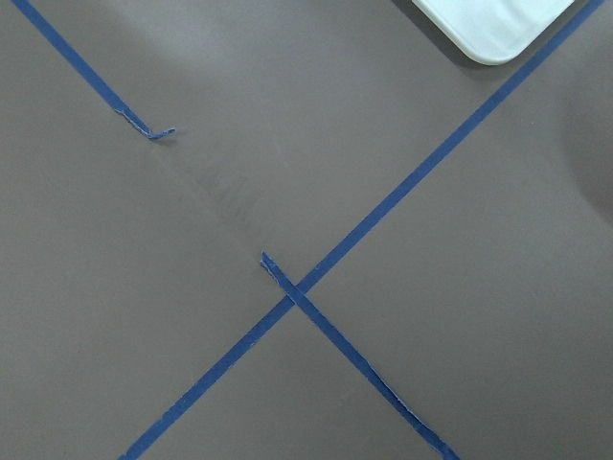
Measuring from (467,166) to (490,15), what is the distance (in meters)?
0.14

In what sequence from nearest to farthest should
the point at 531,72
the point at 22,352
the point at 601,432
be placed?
the point at 22,352 → the point at 601,432 → the point at 531,72

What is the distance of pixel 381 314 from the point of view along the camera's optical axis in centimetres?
34.4

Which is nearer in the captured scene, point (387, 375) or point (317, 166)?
point (387, 375)

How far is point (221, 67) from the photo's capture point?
0.37 meters

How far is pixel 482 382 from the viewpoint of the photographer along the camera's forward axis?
34.1cm

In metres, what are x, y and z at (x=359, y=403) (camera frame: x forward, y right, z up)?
(0.332, 0.039, -0.127)

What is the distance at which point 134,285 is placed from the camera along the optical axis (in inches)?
13.11

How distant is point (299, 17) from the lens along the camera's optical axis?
1.241ft

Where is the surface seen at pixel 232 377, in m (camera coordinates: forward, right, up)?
(0.328, -0.055, -0.106)

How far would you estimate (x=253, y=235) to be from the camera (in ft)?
1.14

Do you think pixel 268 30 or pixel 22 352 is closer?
pixel 22 352

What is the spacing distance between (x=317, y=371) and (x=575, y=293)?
0.711 feet

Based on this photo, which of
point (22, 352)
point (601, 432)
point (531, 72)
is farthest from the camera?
point (531, 72)

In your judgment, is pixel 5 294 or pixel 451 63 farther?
pixel 451 63

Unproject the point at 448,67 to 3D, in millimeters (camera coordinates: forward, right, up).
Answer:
(382, 121, 141)

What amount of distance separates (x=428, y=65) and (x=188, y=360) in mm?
309

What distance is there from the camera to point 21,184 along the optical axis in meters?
0.34

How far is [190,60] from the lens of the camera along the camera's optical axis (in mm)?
365

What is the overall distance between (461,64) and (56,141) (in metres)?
0.34

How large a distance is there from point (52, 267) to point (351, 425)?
25.1 cm

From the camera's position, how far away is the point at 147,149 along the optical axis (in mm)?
350

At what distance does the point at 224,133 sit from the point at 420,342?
0.738 ft
